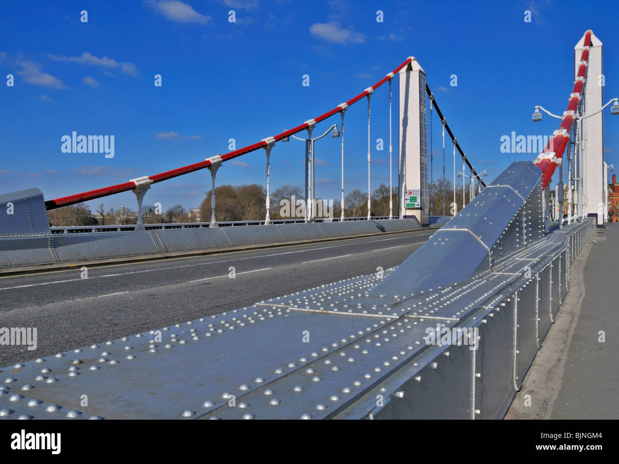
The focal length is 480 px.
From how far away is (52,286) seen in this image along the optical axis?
9.16 metres

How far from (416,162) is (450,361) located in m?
44.2

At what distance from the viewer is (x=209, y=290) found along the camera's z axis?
849cm

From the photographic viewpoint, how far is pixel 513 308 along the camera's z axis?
3.73m

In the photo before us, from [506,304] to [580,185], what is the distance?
4116cm

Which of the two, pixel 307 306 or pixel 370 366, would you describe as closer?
pixel 370 366

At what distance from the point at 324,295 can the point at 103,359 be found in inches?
73.6

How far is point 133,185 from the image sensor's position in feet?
57.0

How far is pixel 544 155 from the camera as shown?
14.7 metres

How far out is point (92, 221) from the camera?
27736 mm

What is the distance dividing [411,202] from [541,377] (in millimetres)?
39891

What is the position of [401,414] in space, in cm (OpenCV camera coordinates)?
(32, 63, 167)

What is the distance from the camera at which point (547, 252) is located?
622cm

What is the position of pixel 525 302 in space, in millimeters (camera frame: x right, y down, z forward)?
(1895, 620, 4258)

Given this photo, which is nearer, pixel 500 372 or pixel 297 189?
pixel 500 372

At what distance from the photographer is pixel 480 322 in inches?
107

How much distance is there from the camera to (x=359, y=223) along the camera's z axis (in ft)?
96.1

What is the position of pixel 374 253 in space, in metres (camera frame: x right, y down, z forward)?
(2.15, 0.72, 16.00)

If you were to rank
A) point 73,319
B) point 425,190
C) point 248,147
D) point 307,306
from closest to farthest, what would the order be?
point 307,306, point 73,319, point 248,147, point 425,190

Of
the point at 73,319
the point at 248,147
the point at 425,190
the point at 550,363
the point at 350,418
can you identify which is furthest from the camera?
the point at 425,190

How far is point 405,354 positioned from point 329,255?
1353cm

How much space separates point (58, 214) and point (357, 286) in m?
27.5

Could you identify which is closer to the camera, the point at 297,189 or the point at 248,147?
the point at 248,147
